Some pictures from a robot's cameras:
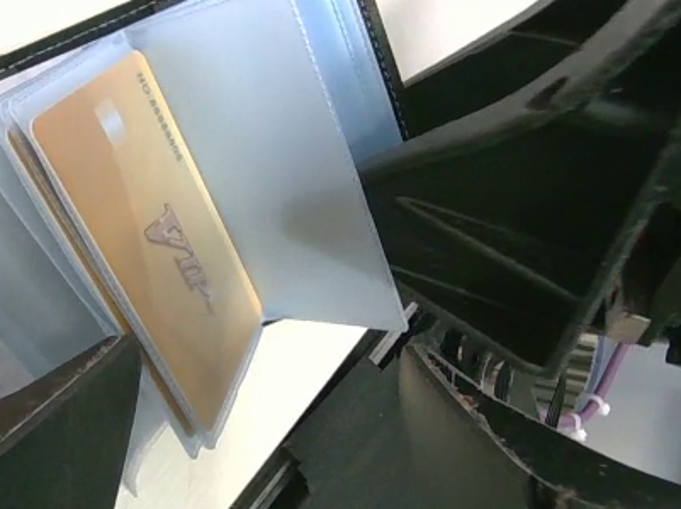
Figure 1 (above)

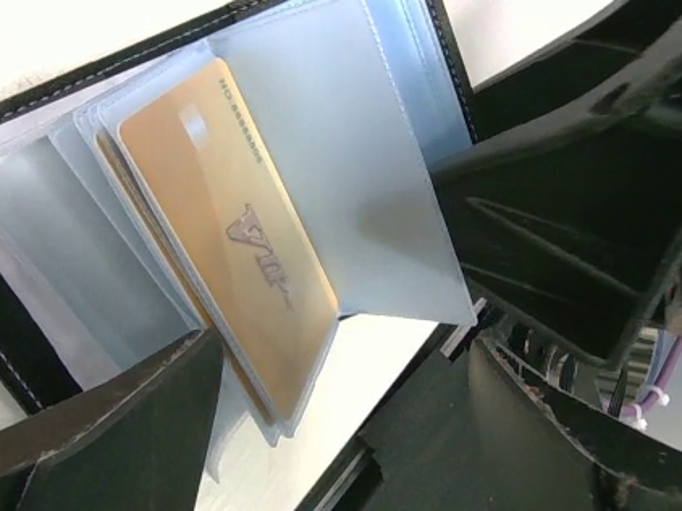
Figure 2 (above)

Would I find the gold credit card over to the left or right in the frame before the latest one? Left
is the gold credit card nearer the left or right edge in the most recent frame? Left
